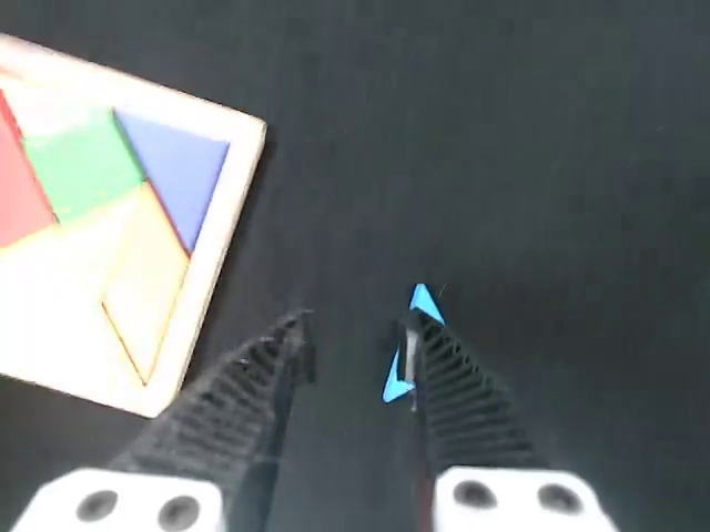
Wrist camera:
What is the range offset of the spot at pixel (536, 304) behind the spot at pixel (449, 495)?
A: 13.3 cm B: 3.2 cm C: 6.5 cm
A: 13.3 cm
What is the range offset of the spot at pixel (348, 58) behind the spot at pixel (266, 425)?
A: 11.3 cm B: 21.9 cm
A: 11.3 cm
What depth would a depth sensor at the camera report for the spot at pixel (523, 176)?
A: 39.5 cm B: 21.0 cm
B: 21.0 cm
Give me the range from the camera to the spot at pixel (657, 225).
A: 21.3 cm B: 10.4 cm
A: 21.3 cm
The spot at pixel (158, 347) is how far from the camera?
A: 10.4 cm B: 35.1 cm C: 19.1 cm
C: 19.1 cm
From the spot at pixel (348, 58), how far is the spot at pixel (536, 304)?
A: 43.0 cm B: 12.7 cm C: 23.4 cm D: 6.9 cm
B: 12.7 cm
